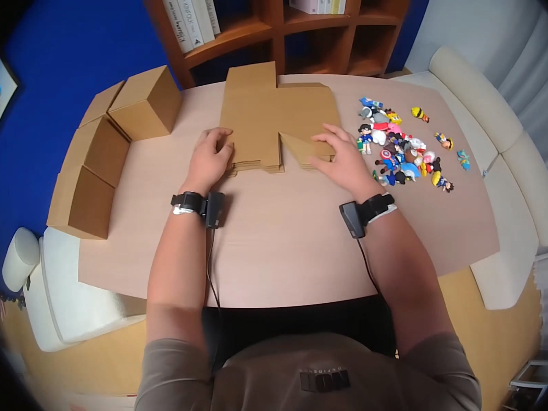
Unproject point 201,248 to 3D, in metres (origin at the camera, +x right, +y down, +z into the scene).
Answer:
(-0.136, 0.080, 0.369)

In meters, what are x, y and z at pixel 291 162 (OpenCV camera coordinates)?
(0.039, -0.094, 0.459)

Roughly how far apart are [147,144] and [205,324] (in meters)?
0.486

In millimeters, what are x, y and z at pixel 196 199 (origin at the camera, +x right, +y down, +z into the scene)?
(-149, -11, 384)

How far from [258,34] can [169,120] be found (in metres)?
0.437

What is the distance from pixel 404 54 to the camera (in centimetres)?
117.9

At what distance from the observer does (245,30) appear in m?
0.542

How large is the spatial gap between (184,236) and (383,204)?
14.13 inches

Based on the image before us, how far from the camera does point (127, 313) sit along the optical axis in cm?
74.4

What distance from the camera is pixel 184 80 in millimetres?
583

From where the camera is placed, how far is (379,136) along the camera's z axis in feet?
1.465

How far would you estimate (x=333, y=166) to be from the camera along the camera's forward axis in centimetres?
39.5

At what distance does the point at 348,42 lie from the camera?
28.71 inches

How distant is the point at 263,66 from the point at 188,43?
0.939 ft

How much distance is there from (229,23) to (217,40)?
0.102 metres

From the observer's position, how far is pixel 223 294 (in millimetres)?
380

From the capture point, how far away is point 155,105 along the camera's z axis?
431 mm
